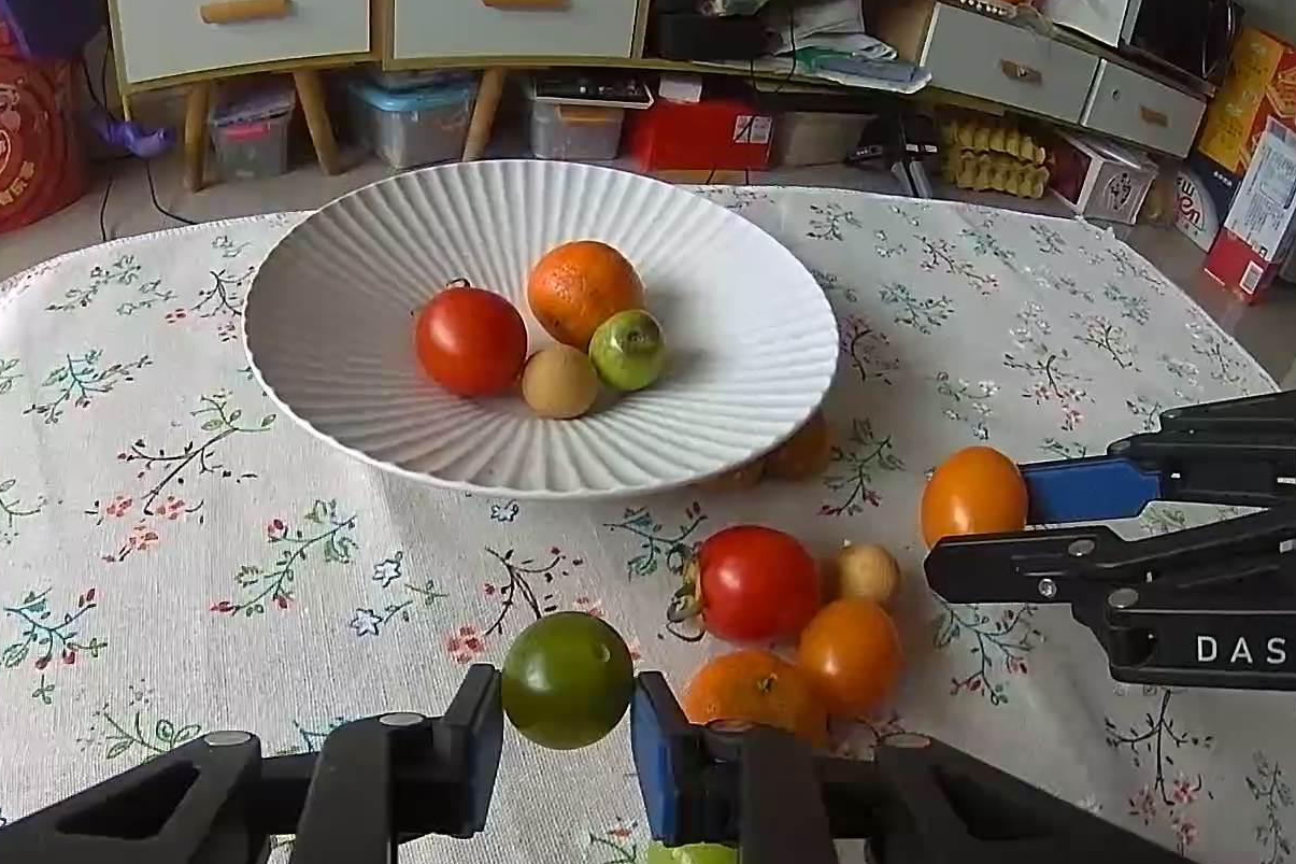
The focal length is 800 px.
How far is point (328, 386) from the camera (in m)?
0.24
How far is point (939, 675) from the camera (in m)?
0.22
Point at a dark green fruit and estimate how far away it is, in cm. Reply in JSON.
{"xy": [568, 679], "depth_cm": 14.2}
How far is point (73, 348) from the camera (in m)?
0.30
